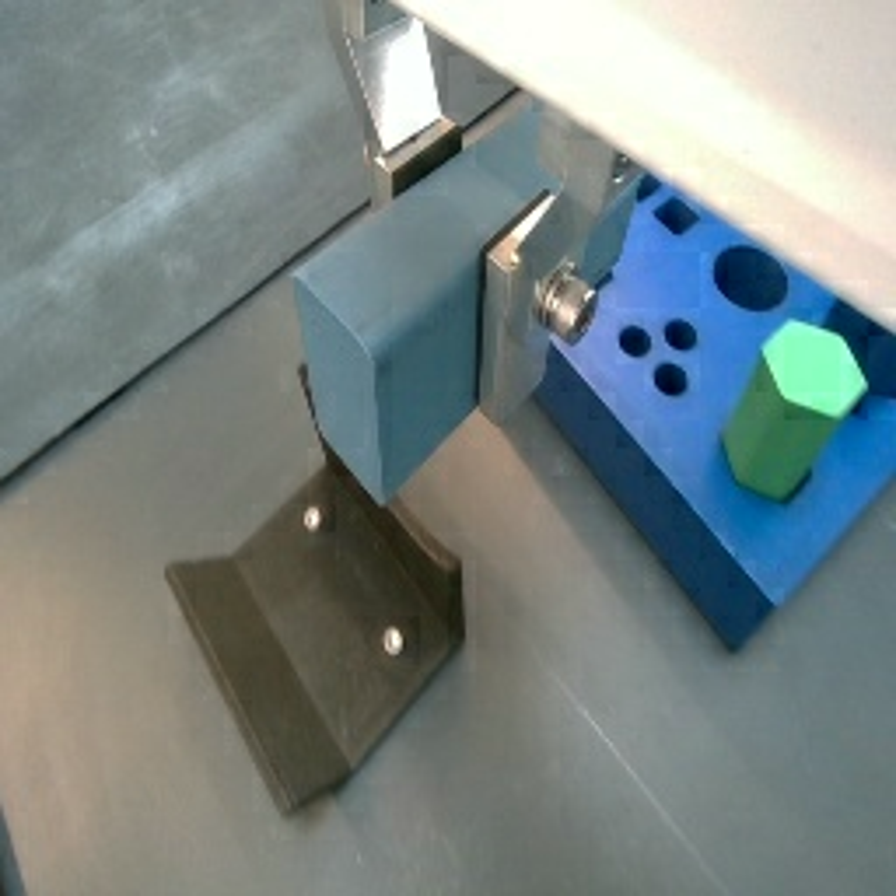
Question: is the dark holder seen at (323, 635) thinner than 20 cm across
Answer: Yes.

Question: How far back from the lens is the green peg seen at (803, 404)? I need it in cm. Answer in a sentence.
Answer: From the lens, the green peg seen at (803, 404) is about 22.5 cm away.

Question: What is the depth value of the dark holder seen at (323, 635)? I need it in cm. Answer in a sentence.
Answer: In this image, the depth of the dark holder seen at (323, 635) is roughly 29.4 cm.

